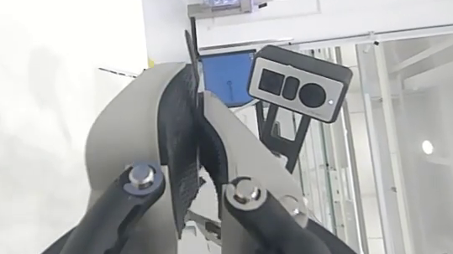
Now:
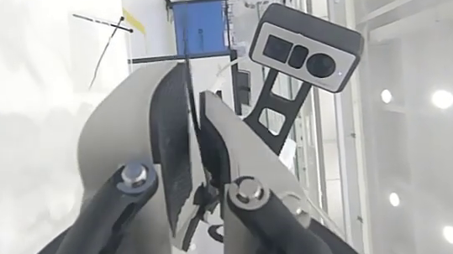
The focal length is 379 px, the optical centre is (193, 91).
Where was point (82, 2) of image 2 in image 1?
[109, 56]
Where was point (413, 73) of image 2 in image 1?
out of view
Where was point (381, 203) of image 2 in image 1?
out of view
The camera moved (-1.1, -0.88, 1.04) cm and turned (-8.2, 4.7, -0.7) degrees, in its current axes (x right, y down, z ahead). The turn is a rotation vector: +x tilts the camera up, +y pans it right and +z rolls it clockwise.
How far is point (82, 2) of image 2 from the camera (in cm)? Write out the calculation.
Same point in image 1: (109, 56)
Lens distortion: small
Without the rotation = (109, 56) rotated by (8.2, -4.7, 0.7) degrees = (74, -3)
Parallax in x = 74 - 82 = -8 px, too small to triangulate
Estimated depth ≈ 48.0 cm
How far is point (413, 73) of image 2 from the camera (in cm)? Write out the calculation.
Same point in image 1: out of view, so can't triangulate
Estimated depth ≈ 440.6 cm
